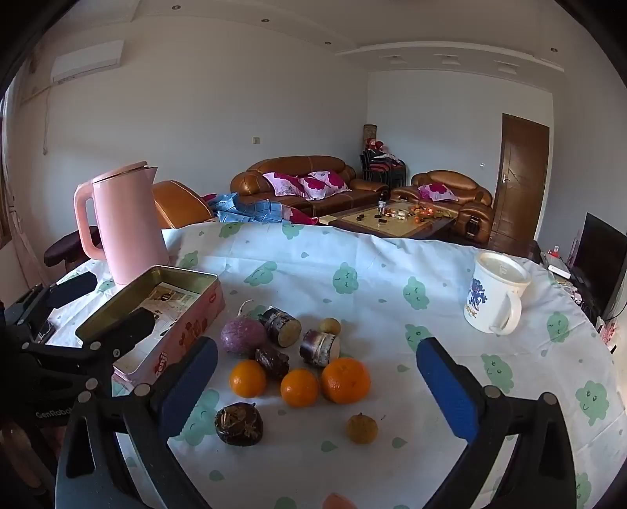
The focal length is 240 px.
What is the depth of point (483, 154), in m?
2.86
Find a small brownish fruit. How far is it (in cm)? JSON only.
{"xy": [361, 428], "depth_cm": 16.5}
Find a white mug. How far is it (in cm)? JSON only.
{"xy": [496, 298], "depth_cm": 25.5}
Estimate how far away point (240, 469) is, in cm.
14.1
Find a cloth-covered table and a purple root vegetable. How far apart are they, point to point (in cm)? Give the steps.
Cloth-covered table: at (352, 251), depth ≈ 42.3 cm
Purple root vegetable: at (243, 336), depth ≈ 23.2 cm
Difference in the image plane ≈ 17.2 cm
Depth difference = 42.3 - 23.2 = 19.1 cm
Total distance = √(difference in the image plane² + depth difference²) = √(17.2² + 19.1²) = 25.7 cm
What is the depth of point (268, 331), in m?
0.27
